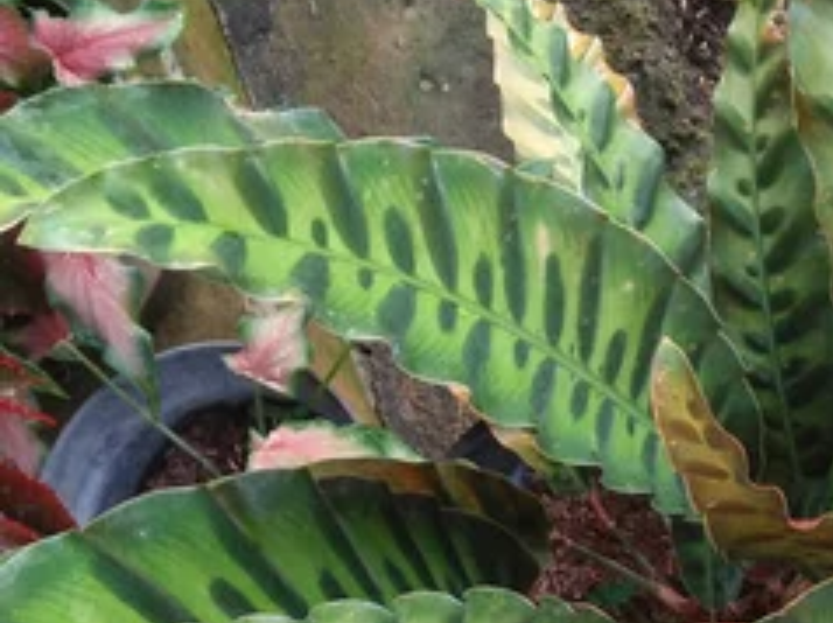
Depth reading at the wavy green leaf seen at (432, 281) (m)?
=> 1.16 m
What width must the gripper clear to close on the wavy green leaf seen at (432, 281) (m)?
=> 0.09 m
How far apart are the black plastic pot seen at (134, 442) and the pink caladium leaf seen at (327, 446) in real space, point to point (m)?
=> 0.26 m
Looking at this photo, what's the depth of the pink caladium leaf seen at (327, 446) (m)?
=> 1.27 m
